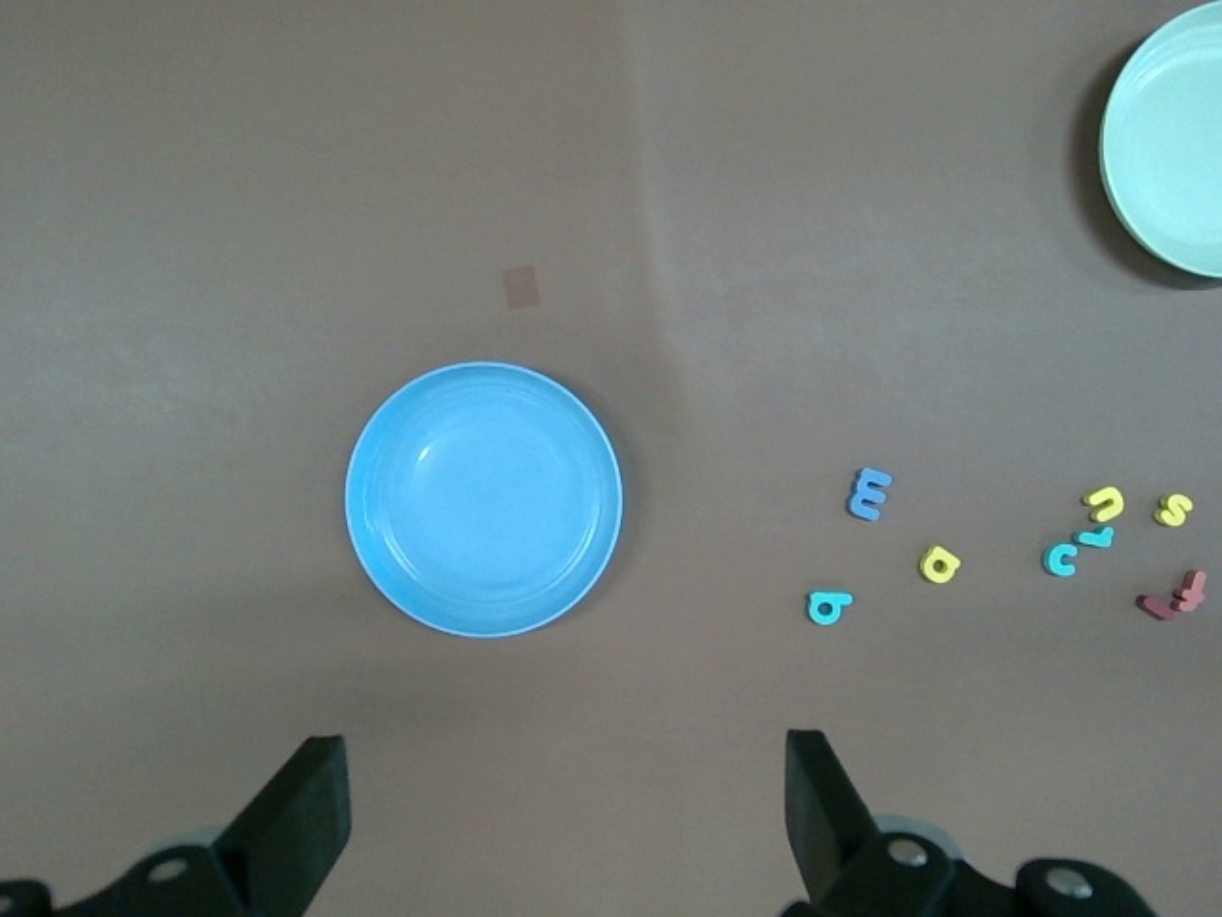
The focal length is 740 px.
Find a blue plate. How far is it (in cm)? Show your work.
Location: (485, 488)
Opposite edges: (346, 500), (621, 500)
Span in pixels = 621 - 346 = 275 px
True span ≈ 19.6 cm
Distance = focal length · true span / span in pixels = 740 · 19.6 / 275 = 52.7 cm
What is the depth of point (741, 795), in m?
0.571
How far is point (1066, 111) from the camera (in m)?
0.546
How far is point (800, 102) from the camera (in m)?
0.540
